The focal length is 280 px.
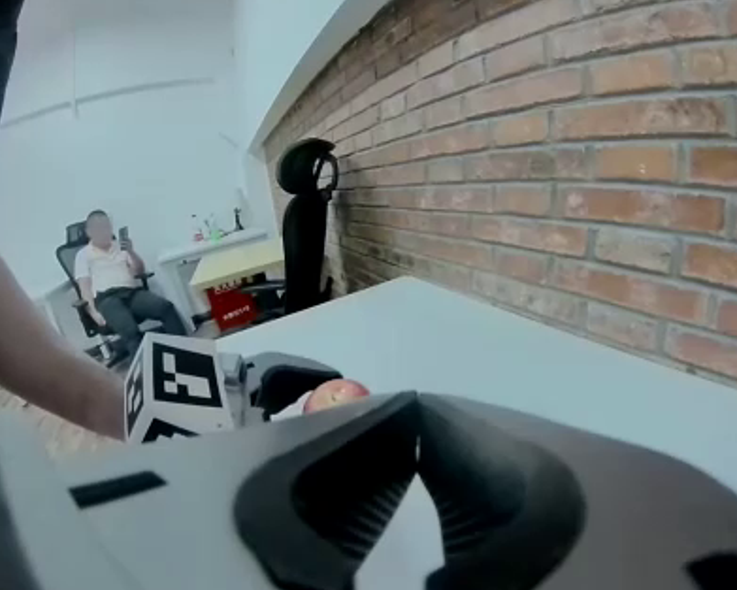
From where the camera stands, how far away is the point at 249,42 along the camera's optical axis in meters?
1.268

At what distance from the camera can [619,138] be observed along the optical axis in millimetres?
232

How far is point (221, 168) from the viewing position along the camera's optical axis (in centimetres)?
212.6

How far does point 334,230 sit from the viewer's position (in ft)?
3.821

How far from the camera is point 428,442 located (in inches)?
4.02

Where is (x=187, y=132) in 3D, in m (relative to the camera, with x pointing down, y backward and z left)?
(-1.201, -1.939, 1.477)

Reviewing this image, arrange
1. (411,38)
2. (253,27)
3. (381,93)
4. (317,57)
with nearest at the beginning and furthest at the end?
(411,38)
(381,93)
(317,57)
(253,27)

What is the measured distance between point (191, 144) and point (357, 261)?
195.4 centimetres

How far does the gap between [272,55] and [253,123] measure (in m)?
0.660

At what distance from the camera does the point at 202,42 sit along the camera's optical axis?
5.723 feet

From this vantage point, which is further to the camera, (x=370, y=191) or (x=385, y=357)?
(x=370, y=191)

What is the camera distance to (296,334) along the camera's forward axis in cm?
58.1

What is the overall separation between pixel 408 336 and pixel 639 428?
0.371 m

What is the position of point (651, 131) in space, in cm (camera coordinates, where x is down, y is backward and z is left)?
(-18.5, -19.4, -31.8)

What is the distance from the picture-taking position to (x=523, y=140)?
0.354 metres

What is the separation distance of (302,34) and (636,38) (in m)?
0.813

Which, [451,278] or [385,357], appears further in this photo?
[451,278]

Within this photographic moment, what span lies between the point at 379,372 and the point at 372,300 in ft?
0.835

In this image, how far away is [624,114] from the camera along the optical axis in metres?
0.213

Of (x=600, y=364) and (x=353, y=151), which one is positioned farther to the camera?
(x=353, y=151)

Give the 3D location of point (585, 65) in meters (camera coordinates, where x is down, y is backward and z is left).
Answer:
(-0.293, -0.227, -0.264)

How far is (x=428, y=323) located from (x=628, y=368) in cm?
33.9

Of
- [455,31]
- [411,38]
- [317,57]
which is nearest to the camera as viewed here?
[455,31]
